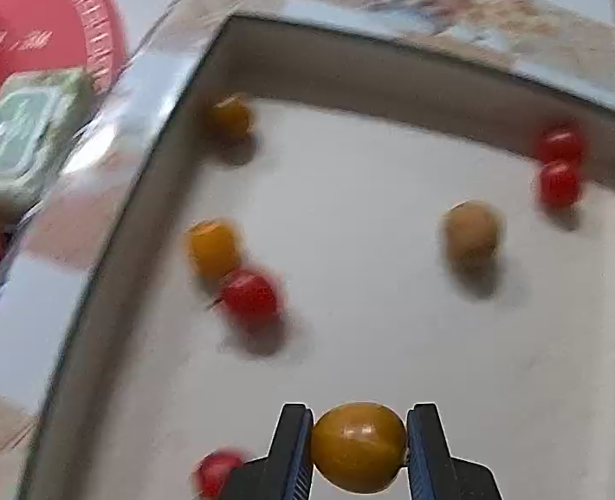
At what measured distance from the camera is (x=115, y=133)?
0.247 meters

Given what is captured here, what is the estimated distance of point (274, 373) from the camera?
19.3 cm

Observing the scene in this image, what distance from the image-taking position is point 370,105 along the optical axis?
249 mm

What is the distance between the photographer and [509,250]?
0.217 meters

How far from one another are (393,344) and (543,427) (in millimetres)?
68

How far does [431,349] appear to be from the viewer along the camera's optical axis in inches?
7.78

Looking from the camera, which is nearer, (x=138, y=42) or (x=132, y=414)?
(x=132, y=414)

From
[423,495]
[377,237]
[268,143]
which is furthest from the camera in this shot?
[268,143]

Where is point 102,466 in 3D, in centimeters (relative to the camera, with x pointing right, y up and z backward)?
(-7.8, -7.9, -17.8)

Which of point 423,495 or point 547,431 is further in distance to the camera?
point 547,431

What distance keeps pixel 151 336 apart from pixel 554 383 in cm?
16.0

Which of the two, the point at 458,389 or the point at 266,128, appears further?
the point at 266,128

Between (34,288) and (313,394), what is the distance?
0.430 ft

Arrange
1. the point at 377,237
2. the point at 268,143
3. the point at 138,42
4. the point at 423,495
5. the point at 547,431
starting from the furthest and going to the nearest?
the point at 138,42
the point at 268,143
the point at 377,237
the point at 547,431
the point at 423,495

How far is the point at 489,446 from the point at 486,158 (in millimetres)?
131

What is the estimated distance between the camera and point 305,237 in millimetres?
218

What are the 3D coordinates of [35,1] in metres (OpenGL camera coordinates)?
(-0.360, 0.325, -0.580)

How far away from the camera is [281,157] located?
0.775 ft

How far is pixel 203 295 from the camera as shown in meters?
0.207

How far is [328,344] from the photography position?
0.198m

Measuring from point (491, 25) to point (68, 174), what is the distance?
243 millimetres

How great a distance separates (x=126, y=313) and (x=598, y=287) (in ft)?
0.658

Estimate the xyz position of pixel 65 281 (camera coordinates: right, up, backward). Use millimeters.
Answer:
(-106, -12, -216)
